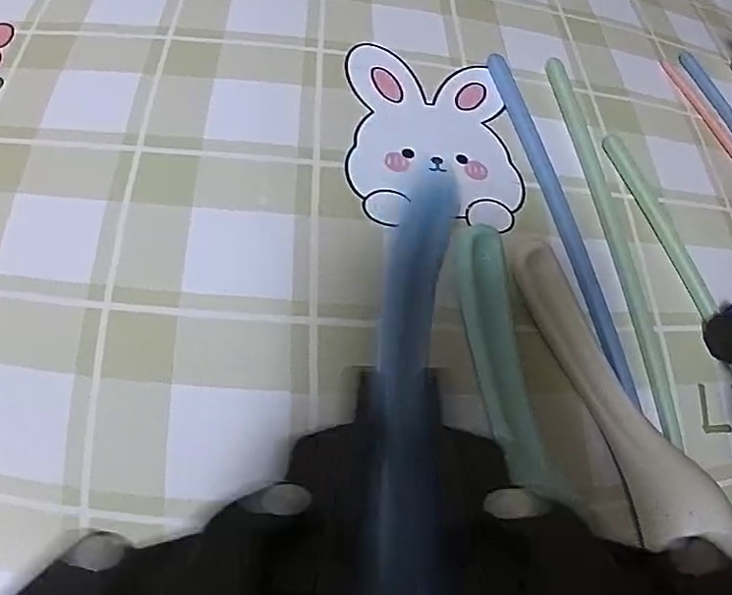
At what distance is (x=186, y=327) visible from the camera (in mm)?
180

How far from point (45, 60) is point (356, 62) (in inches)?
5.28

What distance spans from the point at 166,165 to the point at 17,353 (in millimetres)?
84

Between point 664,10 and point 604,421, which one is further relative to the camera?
point 664,10

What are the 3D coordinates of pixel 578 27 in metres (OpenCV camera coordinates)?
(0.115, -0.145, 0.291)

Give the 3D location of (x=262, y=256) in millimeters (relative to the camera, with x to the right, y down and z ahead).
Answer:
(-34, -13, 196)

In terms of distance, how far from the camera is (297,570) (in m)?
0.077

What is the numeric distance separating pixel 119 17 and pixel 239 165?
0.100m

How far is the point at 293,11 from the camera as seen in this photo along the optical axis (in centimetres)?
25.1

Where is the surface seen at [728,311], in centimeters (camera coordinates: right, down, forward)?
(14.1, 0.9, 20.7)

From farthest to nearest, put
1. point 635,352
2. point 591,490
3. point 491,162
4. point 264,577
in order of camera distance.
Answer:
1. point 491,162
2. point 635,352
3. point 591,490
4. point 264,577

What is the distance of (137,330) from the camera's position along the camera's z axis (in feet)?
0.578

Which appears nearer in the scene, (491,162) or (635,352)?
(635,352)

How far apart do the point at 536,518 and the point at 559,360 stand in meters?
0.126

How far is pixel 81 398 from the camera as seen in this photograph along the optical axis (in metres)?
0.163

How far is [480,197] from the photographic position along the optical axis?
22.4cm

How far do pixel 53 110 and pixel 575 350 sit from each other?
21.1 cm

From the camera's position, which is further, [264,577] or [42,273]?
[42,273]

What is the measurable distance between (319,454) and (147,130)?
156 millimetres

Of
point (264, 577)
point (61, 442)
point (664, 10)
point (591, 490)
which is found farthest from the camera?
point (664, 10)

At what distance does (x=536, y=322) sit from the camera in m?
0.204

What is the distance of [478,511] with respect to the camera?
0.276 feet

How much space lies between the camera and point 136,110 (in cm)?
21.0
